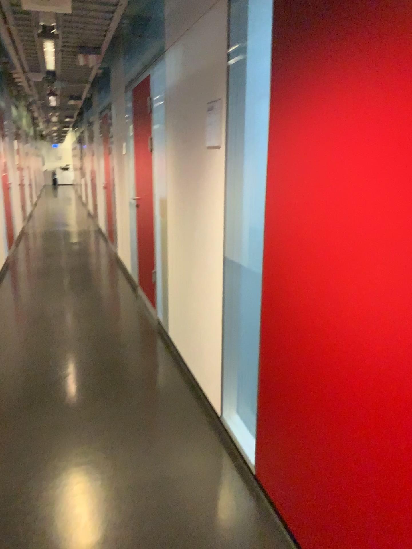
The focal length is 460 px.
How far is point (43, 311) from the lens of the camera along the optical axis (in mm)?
4426

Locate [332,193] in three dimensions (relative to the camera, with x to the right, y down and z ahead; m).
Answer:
(0.36, -0.21, 1.29)

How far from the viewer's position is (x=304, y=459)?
154 centimetres

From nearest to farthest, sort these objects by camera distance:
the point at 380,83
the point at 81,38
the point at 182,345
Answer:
1. the point at 380,83
2. the point at 182,345
3. the point at 81,38

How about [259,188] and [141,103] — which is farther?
[141,103]

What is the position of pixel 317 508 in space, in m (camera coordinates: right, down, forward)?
(0.36, 0.78, 1.48)

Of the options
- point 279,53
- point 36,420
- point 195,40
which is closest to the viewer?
point 279,53

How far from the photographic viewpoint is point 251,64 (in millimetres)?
1901

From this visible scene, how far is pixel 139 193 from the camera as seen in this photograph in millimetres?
4152

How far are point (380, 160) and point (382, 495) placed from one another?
84cm

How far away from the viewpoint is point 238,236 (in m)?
2.22

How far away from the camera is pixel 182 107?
271 centimetres

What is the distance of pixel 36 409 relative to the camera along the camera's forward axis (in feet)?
8.80

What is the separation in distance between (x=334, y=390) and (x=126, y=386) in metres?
1.92

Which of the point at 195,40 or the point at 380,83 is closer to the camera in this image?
the point at 380,83

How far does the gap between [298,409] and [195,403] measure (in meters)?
1.31

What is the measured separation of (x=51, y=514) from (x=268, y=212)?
4.96ft

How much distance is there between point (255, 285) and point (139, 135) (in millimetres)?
2410

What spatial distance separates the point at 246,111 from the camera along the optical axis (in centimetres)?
202

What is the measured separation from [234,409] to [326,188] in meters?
1.49

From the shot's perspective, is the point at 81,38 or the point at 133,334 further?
the point at 133,334

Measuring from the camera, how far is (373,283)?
1.15 m

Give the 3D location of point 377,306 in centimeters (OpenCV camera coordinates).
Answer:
(43, 10, 115)
